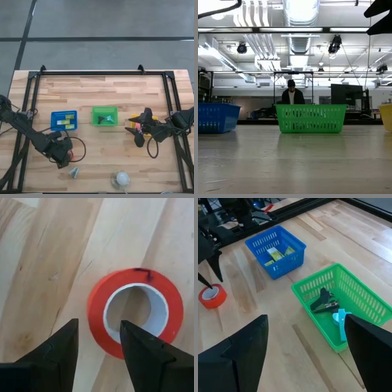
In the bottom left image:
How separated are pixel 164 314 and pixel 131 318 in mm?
29

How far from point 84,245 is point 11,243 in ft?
0.186

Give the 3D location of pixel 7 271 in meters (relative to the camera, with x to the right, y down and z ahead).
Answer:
(-0.070, -0.018, 0.131)

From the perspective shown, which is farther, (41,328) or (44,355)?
(41,328)

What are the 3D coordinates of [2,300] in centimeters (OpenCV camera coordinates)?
(-7.5, 0.5, 13.3)

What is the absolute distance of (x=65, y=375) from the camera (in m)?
0.069

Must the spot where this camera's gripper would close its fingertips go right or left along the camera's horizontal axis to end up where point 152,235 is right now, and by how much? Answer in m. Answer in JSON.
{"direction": "right", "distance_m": 0.042}

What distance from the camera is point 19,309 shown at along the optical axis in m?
0.135

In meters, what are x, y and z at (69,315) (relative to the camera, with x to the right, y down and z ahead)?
(-0.022, 0.016, 0.141)

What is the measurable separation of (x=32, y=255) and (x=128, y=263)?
76mm

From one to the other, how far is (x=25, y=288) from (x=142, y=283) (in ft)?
0.288

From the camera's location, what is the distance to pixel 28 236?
0.131 m

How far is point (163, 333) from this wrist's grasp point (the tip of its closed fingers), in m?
0.042

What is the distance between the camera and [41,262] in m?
0.134

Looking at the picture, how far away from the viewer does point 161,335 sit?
11.8cm

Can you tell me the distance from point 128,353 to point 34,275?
0.091 metres

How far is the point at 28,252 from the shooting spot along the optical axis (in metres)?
0.132

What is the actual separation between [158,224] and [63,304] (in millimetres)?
100

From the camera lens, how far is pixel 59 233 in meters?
0.135

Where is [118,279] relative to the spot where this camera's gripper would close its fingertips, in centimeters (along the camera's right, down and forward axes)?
(1.2, -3.0, 0.0)

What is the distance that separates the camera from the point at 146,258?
14.5cm

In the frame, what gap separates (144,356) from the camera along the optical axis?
74 mm

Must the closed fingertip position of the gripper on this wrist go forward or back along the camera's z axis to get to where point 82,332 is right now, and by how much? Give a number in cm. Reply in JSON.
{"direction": "forward", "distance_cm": 3.1}

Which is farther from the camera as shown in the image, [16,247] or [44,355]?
[16,247]
